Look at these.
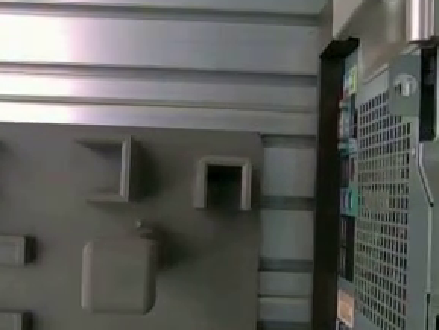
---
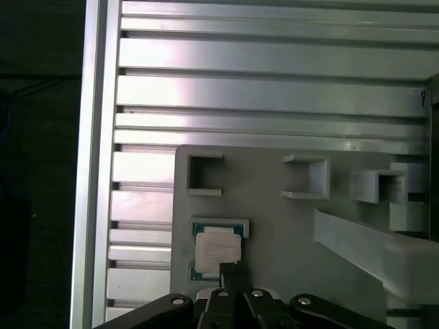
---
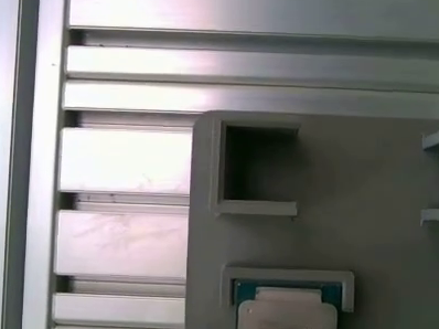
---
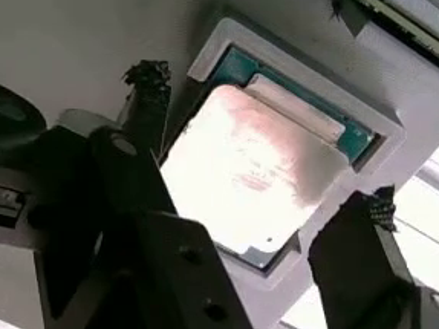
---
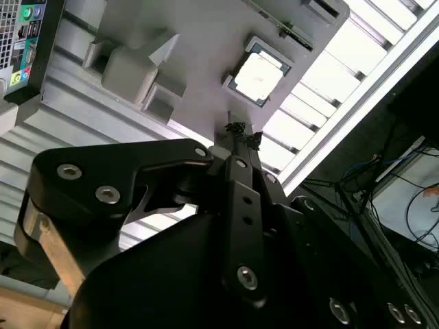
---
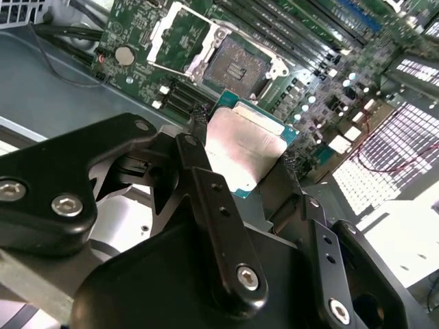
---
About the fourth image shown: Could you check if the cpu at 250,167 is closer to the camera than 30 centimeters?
Yep.
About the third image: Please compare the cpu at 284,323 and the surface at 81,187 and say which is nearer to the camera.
cpu at 284,323
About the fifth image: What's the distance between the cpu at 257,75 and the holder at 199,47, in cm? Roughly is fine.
7
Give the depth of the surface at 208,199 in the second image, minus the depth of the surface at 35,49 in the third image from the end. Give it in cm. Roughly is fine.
11
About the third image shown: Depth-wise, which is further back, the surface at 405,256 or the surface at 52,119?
surface at 52,119
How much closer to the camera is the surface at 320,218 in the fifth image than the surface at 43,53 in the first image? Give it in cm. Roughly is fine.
28
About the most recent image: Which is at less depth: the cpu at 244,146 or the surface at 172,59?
cpu at 244,146
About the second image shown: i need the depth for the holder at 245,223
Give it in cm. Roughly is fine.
26
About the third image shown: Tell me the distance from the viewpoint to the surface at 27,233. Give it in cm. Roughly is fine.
22
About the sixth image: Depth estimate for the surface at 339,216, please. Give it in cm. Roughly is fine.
28
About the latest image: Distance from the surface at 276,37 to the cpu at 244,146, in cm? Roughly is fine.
20
